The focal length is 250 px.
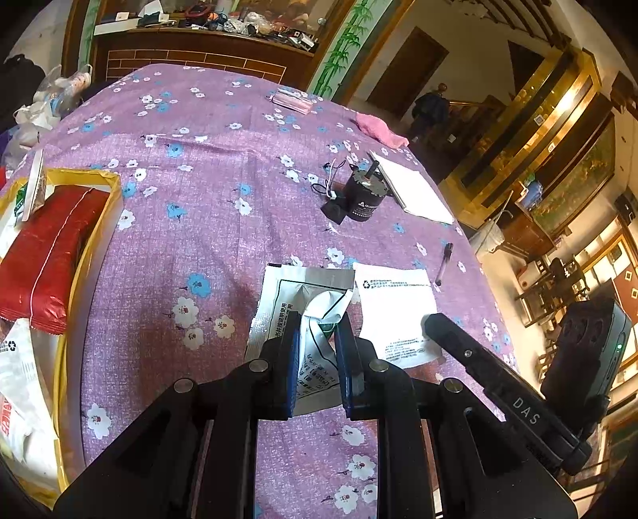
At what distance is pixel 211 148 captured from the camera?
28.2 centimetres

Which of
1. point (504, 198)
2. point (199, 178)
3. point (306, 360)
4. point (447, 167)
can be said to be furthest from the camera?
point (447, 167)

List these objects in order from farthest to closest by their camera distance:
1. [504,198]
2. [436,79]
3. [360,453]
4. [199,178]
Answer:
[436,79] → [504,198] → [199,178] → [360,453]

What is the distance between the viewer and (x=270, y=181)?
1.014ft

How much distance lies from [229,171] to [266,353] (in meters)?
0.269

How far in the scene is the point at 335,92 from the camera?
117.9cm

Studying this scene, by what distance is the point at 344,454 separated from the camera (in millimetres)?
156

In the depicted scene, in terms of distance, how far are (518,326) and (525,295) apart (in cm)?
57.6

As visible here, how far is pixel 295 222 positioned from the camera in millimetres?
289

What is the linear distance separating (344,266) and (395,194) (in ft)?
0.772

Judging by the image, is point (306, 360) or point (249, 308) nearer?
point (306, 360)

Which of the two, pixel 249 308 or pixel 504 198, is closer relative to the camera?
pixel 249 308

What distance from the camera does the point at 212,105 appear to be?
1.241ft

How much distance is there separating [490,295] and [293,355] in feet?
1.612

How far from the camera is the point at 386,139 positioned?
611 millimetres

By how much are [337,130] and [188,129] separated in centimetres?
35.2

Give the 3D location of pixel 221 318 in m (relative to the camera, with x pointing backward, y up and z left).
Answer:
(-0.189, -0.047, 0.078)

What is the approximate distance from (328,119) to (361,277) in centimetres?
54.0

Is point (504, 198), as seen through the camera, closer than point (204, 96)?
No

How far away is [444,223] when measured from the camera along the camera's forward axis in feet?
1.574

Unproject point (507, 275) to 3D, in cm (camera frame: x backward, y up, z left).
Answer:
(-262.5, -18.5, -261.8)

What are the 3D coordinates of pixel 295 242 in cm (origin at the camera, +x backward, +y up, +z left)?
(-27.0, 2.1, 2.2)

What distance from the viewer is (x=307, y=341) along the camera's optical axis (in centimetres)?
10.5
